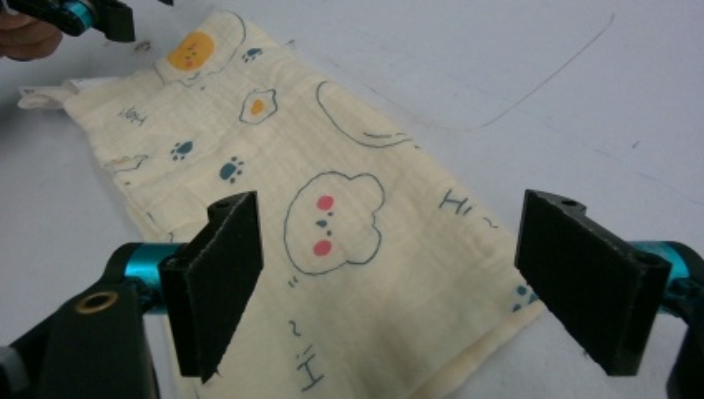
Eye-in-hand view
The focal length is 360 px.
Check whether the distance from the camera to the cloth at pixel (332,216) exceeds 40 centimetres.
no
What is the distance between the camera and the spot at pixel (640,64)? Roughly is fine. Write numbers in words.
eighteen centimetres
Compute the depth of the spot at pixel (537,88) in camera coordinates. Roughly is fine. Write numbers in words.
nineteen centimetres
